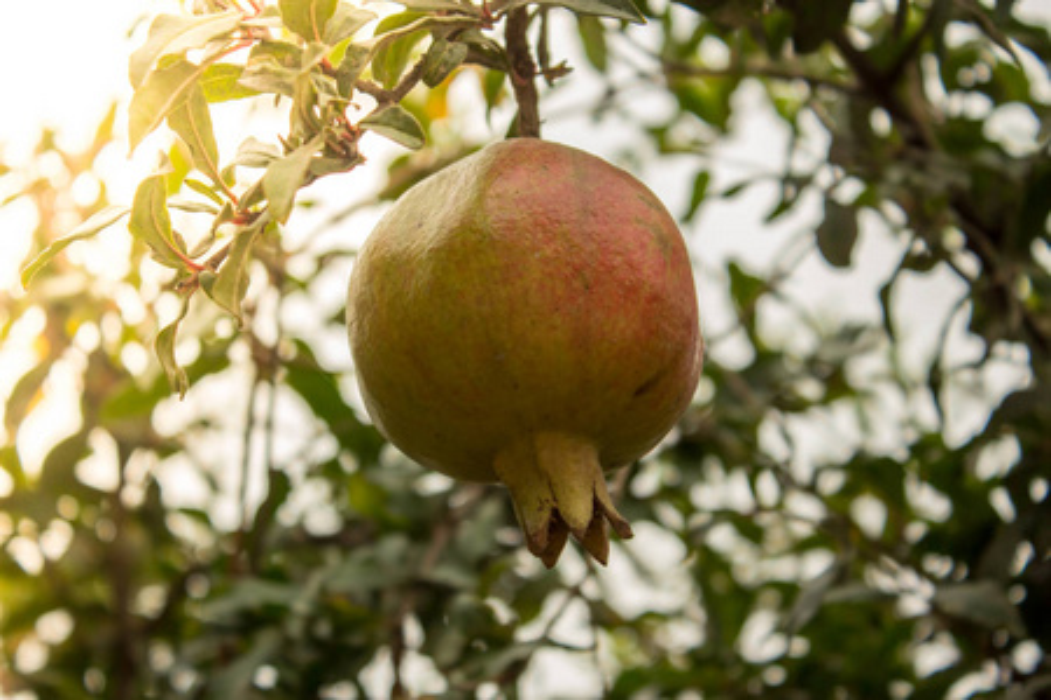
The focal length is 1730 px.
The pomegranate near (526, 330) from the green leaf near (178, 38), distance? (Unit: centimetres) Estimated: 10.6 cm.
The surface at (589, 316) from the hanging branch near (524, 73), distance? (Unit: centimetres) Estimated: 9.2 cm.
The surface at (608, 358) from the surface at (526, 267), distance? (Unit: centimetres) Estimated: 2.9 cm.
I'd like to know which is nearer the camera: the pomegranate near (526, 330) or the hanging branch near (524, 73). The pomegranate is closer.
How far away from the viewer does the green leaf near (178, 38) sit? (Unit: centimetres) Close to 40.3 cm.
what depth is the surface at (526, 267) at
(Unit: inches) Approximately 16.2 in.
